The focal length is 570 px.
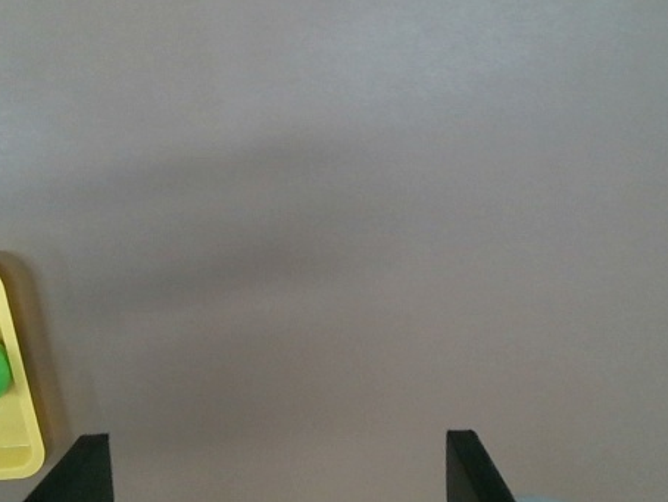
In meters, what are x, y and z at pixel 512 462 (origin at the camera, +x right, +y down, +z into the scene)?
(0.203, 0.241, 0.659)

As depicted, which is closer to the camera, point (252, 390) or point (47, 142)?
point (47, 142)

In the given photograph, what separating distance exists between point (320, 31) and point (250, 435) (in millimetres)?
446

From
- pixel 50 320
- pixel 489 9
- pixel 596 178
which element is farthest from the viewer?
pixel 50 320

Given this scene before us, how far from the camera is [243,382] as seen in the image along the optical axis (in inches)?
25.19

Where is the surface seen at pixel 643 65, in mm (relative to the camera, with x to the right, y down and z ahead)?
(295, -177, 542)

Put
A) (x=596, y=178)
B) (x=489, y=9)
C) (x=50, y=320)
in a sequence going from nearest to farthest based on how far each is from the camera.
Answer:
(x=489, y=9)
(x=596, y=178)
(x=50, y=320)

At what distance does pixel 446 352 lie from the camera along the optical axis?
0.624 m

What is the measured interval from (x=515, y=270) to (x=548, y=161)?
0.379 feet

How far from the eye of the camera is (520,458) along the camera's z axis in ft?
2.155

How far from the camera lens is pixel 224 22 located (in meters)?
0.539

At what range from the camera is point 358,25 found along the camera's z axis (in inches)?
21.16

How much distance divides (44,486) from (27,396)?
0.584 m

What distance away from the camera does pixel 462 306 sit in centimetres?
61.0

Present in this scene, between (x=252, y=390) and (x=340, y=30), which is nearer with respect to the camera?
(x=340, y=30)

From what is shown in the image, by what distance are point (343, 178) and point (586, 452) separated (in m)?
0.414

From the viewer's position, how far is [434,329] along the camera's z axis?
618mm

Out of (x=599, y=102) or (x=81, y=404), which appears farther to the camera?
(x=81, y=404)

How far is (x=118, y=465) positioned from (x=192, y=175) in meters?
0.363

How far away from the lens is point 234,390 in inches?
25.32

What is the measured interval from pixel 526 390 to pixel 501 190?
22.6 centimetres

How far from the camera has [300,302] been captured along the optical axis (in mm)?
613

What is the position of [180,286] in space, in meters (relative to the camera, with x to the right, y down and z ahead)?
(-0.166, 0.038, 0.612)
